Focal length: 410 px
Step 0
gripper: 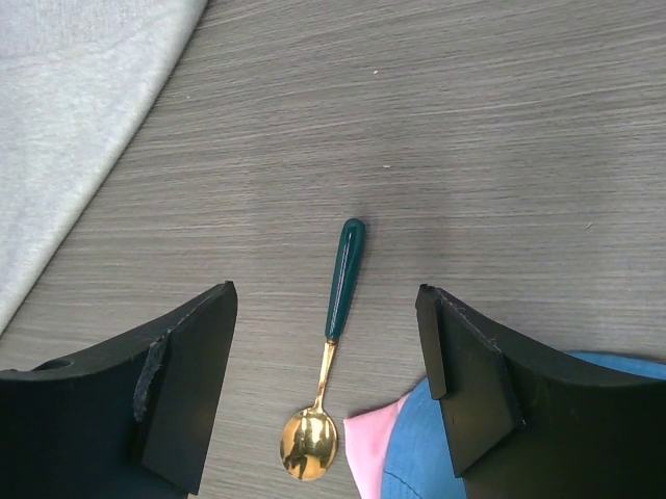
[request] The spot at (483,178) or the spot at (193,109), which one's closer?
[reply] spot at (483,178)
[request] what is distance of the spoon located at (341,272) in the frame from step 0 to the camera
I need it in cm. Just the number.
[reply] 27.1
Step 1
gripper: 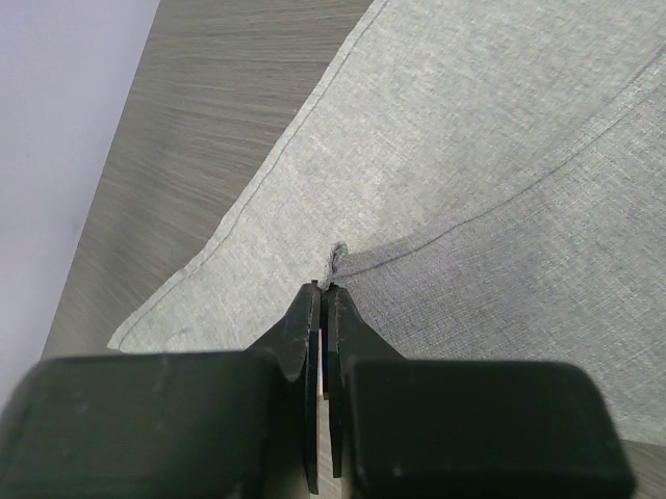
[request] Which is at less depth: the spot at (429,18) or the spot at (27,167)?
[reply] spot at (429,18)
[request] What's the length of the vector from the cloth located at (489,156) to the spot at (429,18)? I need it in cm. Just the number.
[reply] 10.3
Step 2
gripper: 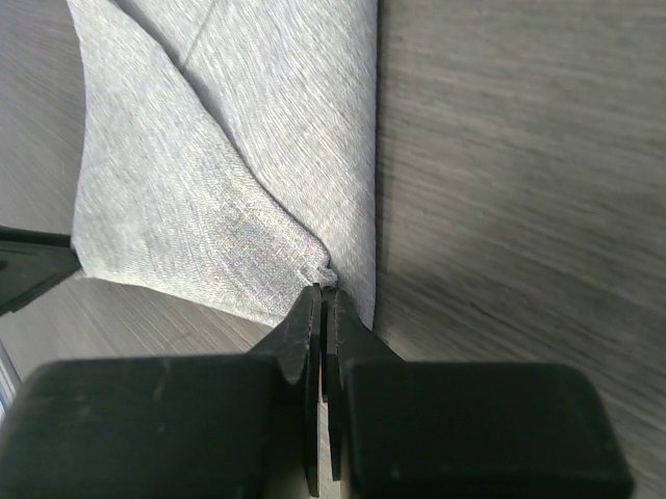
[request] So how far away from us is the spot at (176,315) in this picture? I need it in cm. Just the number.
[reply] 24.5
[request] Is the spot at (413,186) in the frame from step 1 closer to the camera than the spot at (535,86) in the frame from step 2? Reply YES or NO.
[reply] NO
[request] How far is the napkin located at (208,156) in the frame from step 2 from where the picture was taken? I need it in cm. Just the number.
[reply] 18.6
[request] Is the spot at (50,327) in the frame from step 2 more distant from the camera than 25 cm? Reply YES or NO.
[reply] YES
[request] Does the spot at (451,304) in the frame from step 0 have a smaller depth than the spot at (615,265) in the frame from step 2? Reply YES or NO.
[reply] NO
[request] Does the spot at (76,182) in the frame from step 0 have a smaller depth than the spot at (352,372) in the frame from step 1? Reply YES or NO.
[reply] NO
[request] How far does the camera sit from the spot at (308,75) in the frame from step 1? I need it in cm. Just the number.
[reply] 30.3
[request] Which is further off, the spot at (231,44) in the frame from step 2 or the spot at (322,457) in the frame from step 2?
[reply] spot at (231,44) in the frame from step 2
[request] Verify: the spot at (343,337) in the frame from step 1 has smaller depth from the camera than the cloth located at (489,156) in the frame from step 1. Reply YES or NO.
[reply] YES
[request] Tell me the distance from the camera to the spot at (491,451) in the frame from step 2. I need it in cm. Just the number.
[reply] 2.9
